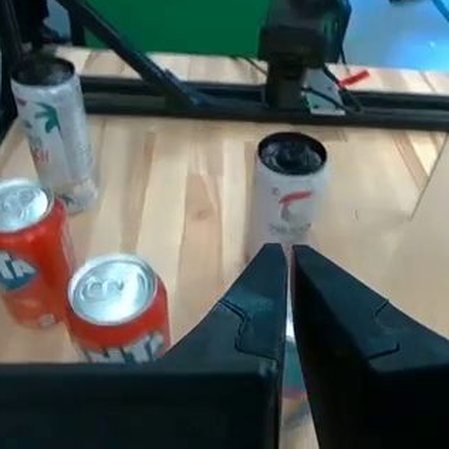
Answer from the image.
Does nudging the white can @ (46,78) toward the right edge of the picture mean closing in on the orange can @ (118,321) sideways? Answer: Yes
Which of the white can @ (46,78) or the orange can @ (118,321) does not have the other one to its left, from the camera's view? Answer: The white can
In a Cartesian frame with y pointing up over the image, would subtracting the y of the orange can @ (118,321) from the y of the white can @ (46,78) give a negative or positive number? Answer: Positive
